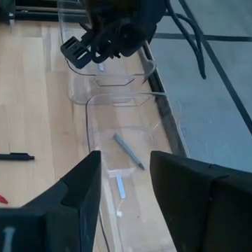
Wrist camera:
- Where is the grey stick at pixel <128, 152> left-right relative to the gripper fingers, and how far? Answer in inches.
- 1.7 in to the right
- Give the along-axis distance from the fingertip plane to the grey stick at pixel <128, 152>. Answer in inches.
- About 12.1 in
